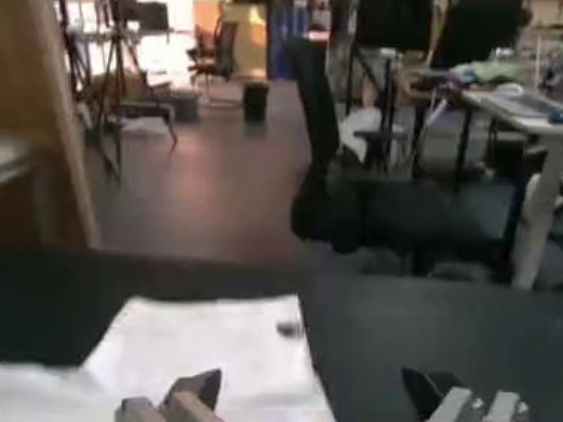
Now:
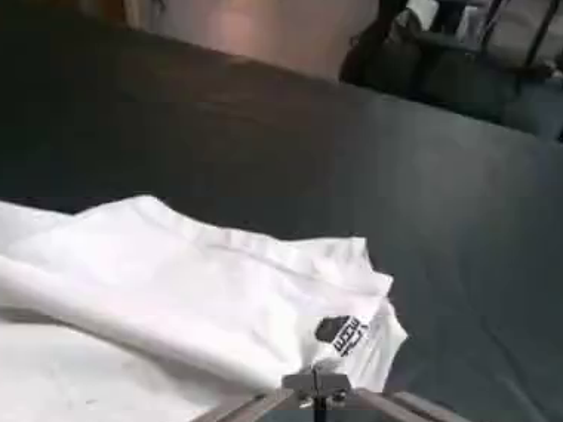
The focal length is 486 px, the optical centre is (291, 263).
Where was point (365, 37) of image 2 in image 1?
[306, 188]
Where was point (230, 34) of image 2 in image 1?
[183, 192]
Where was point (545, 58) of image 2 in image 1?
[474, 160]
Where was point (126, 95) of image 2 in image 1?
[76, 330]
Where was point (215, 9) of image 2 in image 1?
[167, 171]
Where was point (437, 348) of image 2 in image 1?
out of view
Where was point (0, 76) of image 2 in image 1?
out of view
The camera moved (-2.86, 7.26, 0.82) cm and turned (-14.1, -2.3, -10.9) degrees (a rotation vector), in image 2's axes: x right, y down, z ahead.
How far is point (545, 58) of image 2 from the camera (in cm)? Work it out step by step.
In image 1: (474, 160)
Lens distortion: small
Without the rotation = (474, 160) rotated by (14.1, 2.3, 10.9) degrees = (542, 67)
Shift in y = 67 - 58 = 9 px, too small to triangulate
Depth by eye: about 323.4 cm
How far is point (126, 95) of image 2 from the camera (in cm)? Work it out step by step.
In image 1: (76, 330)
Lens distortion: small
Without the rotation = (76, 330) rotated by (14.1, 2.3, 10.9) degrees = (100, 171)
Shift in y = 171 - 95 = 76 px
Pixels from centre = 171 - 263 = -92 px
Depth = (focal length * move down - pixels from centre * move ahead) / shift = (486 * 7.26 - (-92) * 0.82) / 76 = (3528.36 - (-75.44)) / 76 = 3603.8 / 76 = 47.4 cm
